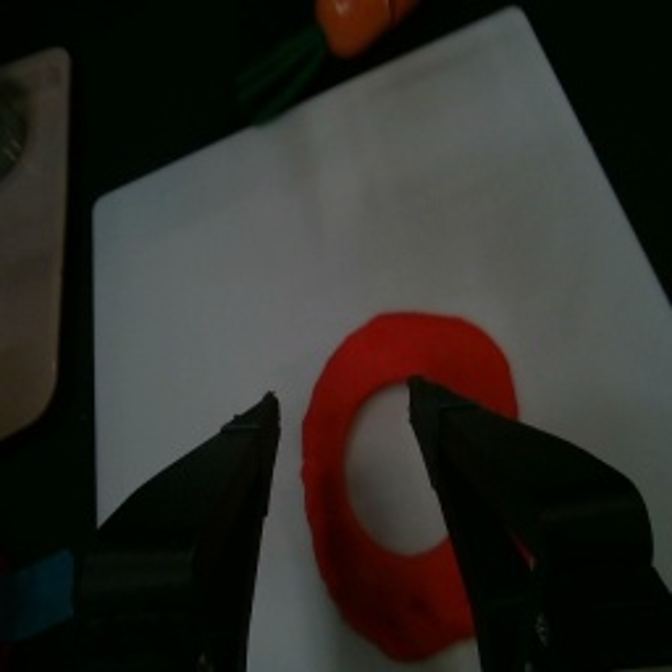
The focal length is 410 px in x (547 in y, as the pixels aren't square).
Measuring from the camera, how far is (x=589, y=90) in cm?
22.7

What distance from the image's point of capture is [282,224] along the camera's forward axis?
0.237 m

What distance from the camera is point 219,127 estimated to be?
0.268 metres

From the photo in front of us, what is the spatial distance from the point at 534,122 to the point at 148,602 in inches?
9.63

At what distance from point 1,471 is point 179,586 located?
0.737 ft

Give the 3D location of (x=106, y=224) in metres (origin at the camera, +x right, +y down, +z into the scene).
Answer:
(-0.147, -0.055, 0.259)

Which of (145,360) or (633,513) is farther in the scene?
(145,360)

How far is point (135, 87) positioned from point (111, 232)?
92 mm

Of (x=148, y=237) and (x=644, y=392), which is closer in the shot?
(x=644, y=392)

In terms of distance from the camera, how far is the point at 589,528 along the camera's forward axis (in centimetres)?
7.1

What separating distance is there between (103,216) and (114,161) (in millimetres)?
34

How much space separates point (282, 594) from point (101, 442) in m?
0.117

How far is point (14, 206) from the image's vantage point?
0.281 meters

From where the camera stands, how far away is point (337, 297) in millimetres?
218

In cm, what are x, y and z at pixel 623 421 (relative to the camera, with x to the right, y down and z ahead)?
(12.4, 2.7, 17.7)

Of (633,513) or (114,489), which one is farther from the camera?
(114,489)

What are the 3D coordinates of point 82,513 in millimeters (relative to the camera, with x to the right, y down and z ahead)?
(-130, 67, 208)

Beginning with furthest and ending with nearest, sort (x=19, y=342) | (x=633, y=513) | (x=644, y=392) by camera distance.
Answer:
(x=19, y=342), (x=644, y=392), (x=633, y=513)

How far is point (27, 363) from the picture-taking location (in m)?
0.242

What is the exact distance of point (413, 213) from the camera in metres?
0.223

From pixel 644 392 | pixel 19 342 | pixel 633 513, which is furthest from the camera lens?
pixel 19 342

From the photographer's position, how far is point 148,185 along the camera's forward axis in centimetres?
26.2

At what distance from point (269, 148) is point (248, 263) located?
6.0 cm
